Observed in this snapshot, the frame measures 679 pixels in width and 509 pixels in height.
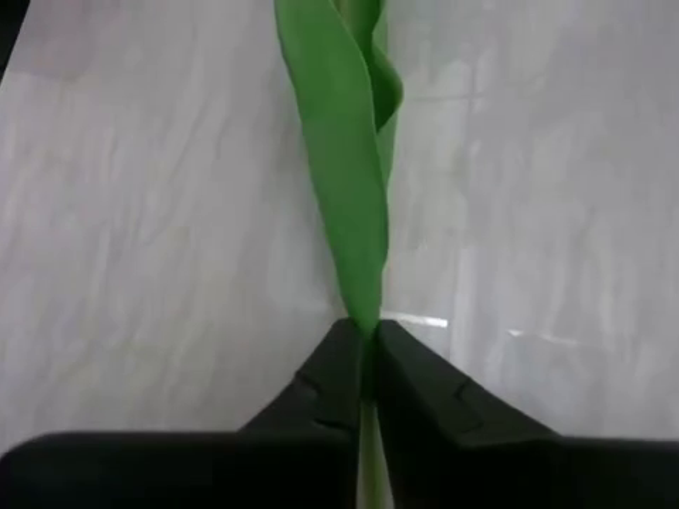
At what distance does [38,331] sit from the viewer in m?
0.09

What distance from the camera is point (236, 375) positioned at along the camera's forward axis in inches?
3.78

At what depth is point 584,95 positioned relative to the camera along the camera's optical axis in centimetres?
12.0

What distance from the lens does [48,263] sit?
0.10 metres

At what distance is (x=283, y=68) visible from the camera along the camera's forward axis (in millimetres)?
112

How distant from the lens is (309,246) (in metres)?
0.10

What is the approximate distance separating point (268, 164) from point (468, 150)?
4.9cm

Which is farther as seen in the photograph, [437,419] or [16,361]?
[16,361]

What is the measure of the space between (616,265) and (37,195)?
0.443 feet

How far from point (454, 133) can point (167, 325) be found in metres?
0.08

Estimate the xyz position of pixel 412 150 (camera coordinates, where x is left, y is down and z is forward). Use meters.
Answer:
(-0.018, -0.025, 0.112)

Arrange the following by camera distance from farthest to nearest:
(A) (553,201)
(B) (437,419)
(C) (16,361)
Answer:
(A) (553,201) > (C) (16,361) > (B) (437,419)

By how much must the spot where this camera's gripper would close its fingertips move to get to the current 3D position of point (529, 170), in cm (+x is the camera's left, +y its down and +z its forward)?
(-3.9, -4.0, 0.4)

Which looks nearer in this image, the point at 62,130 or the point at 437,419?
the point at 437,419

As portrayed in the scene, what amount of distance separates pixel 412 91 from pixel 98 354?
0.10 meters

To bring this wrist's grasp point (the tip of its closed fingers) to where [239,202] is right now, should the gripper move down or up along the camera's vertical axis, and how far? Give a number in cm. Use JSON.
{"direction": "up", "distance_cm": 3.1}

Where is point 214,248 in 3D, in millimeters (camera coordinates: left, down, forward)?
(28, -1, 101)

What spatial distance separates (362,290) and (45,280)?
0.227ft

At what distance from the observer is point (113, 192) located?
102 mm

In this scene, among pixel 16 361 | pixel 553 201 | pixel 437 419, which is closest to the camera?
pixel 437 419

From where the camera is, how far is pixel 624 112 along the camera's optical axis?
12.0cm

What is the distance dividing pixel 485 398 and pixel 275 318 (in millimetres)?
48

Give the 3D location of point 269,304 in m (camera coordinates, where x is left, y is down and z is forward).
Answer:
(0.015, 0.011, 0.100)

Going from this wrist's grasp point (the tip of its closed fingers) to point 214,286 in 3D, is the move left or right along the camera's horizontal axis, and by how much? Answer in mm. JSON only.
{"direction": "left", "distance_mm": 35}

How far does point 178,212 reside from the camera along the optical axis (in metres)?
0.10

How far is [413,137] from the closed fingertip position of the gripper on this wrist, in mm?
49

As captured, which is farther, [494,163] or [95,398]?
[494,163]
